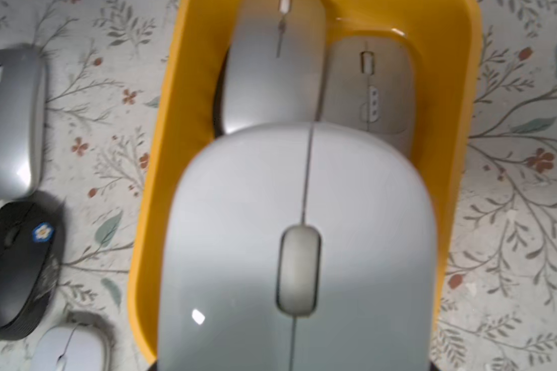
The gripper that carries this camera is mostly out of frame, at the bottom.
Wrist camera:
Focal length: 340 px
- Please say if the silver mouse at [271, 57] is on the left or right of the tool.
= left
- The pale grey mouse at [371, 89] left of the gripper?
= No
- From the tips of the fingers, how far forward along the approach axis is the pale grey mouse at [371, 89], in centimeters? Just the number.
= 14.5
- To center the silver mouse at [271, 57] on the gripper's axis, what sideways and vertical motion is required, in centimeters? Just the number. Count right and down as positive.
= (-1.6, -5.7)
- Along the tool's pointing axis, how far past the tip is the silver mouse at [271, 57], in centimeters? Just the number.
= 14.4
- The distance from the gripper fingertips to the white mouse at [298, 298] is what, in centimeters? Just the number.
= 4.0
